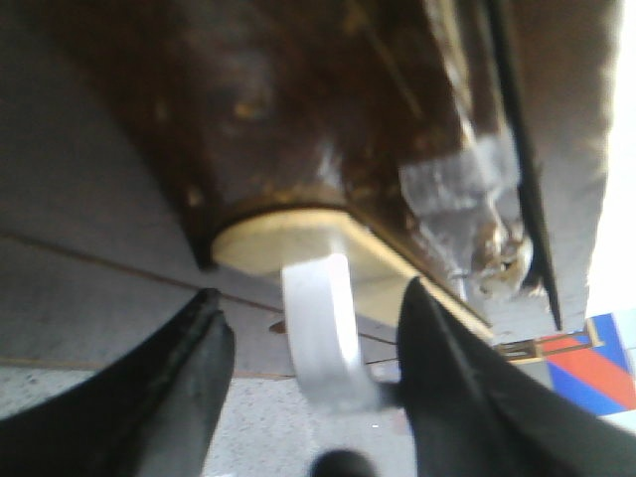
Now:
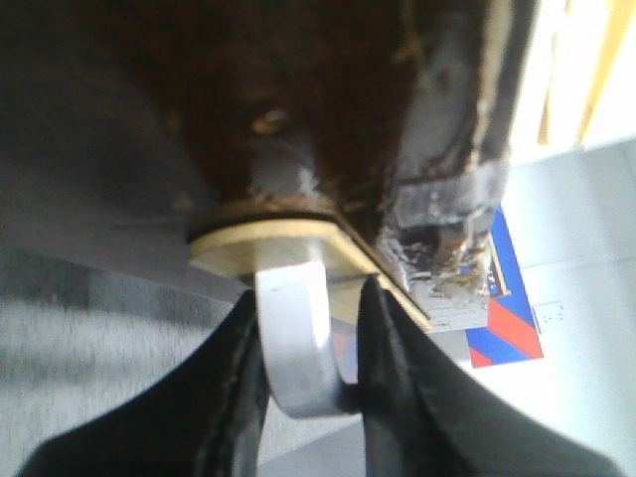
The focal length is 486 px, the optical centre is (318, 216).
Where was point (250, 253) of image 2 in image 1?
moved
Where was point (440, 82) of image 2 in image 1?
moved
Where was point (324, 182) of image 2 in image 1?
moved
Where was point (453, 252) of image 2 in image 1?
moved
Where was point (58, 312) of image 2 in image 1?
out of view
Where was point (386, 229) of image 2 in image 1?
moved
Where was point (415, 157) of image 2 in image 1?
moved
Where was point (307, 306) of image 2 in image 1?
moved
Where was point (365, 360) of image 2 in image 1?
on the gripper
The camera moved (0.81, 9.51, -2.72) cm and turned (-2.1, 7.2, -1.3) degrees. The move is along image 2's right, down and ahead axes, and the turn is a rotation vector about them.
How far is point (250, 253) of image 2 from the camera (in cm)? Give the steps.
In image 1: it moved, so can't triangulate
Depth by eye ≈ 9.5 cm
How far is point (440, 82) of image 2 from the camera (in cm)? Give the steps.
In image 1: it moved, so can't triangulate
Depth by eye ≈ 6.0 cm
